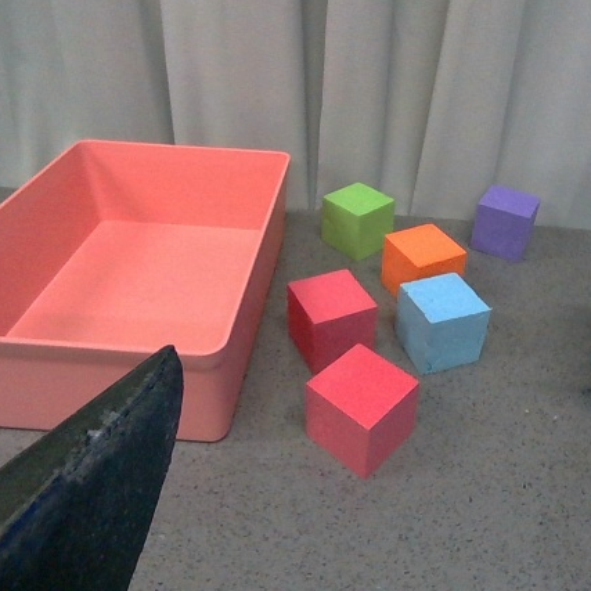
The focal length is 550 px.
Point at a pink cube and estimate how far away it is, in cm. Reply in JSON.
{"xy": [363, 397], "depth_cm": 38.7}
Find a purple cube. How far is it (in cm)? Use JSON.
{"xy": [507, 211], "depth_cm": 62.9}
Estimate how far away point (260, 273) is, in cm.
48.7
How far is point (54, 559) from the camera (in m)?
0.065
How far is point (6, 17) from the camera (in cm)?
64.4
